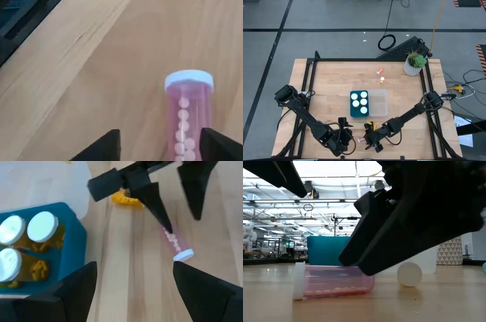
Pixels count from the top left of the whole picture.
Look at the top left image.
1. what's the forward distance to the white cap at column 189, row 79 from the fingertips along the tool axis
1in
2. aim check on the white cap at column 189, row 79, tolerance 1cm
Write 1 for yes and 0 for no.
0
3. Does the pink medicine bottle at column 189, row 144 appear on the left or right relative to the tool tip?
right
